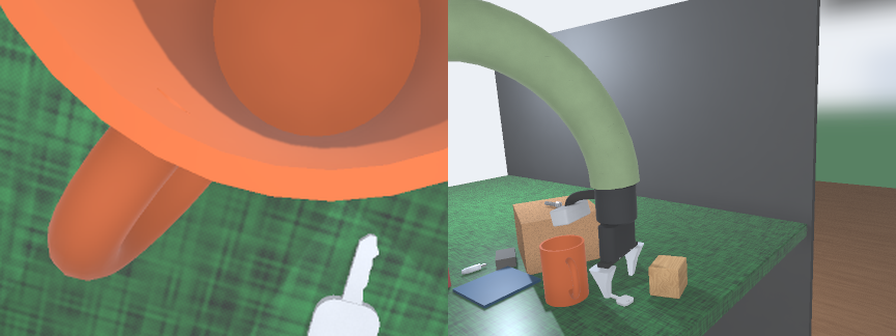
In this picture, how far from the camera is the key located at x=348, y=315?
The key located at x=348, y=315 sits about 12.2 centimeters away.

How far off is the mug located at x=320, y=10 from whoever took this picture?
About 11.3 centimeters from the camera.

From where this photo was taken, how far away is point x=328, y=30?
The camera is 11.3 centimeters from point x=328, y=30.

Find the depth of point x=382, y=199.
Estimated at 11.8 centimeters.

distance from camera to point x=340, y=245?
I'd say 12.3 centimeters.

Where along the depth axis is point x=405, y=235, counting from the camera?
Maybe 11.8 centimeters.

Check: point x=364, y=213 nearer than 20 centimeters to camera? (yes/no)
Yes.

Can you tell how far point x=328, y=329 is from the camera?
Maybe 12.4 centimeters.

